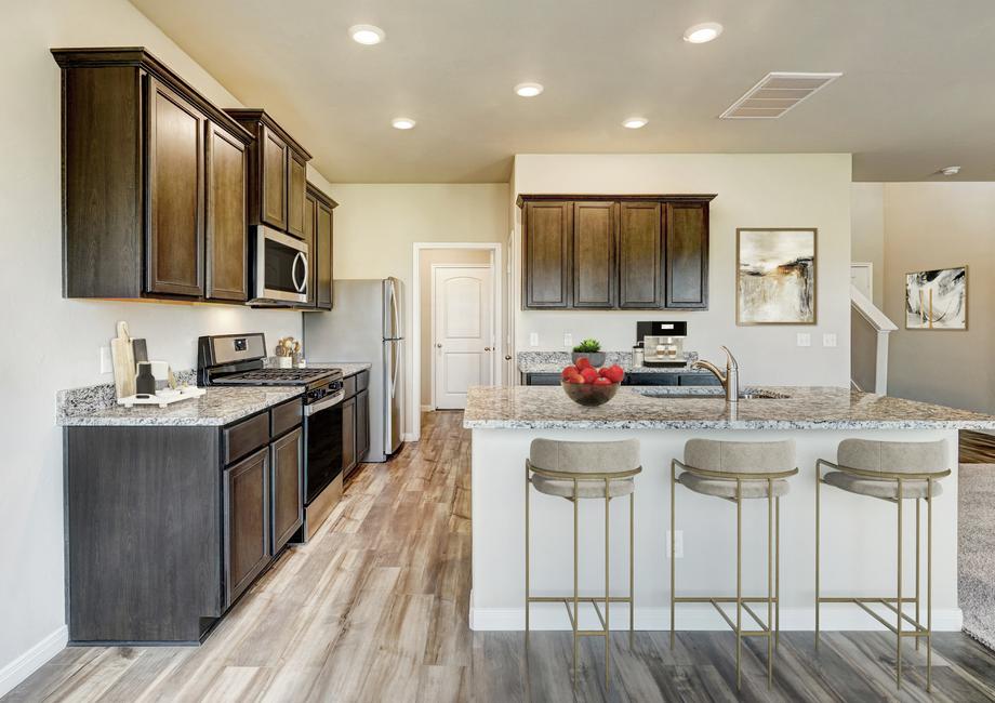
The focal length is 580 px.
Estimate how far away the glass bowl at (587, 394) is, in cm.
244.3
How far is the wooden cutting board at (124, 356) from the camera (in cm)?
249.6
